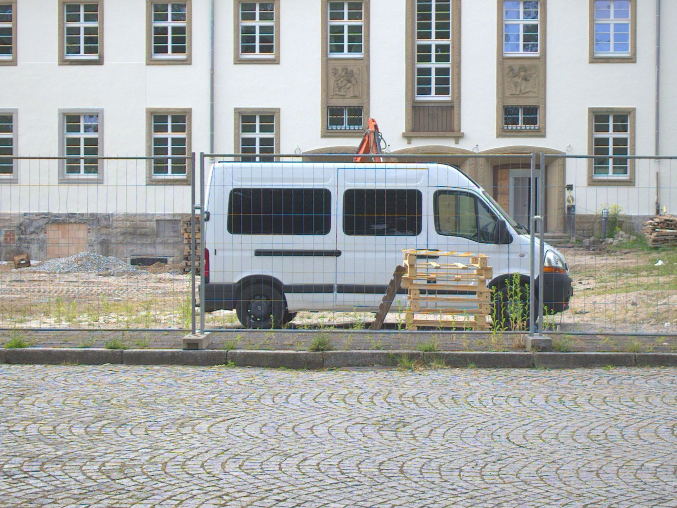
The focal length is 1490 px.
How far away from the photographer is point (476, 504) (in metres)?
7.71

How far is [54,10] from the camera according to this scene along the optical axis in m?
50.1

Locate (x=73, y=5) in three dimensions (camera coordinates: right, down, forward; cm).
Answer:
(-889, -828, 4992)

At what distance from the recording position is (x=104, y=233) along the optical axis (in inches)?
1976

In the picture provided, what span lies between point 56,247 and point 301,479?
142ft

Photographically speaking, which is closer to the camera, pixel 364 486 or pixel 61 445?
pixel 364 486

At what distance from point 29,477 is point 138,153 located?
42260mm

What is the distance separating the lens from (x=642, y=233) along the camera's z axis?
4853 centimetres

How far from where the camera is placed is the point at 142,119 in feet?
164

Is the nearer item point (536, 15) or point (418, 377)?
point (418, 377)

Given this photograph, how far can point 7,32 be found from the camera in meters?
50.4

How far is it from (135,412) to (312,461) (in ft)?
8.91

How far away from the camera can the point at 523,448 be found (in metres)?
9.48

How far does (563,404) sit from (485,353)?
3518 mm

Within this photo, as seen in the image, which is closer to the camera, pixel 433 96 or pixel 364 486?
pixel 364 486

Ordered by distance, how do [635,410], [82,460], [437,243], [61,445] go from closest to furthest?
[82,460], [61,445], [635,410], [437,243]

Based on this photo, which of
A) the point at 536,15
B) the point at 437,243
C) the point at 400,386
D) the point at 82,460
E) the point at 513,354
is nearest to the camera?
the point at 82,460

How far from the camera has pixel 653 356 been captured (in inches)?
585

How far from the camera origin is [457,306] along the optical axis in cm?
2076

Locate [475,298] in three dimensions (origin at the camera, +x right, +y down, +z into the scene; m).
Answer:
(1.91, 0.61, 20.75)

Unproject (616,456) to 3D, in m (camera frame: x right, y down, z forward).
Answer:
(1.71, 1.23, 9.12)

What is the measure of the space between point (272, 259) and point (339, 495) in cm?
1338

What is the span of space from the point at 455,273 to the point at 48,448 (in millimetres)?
12001
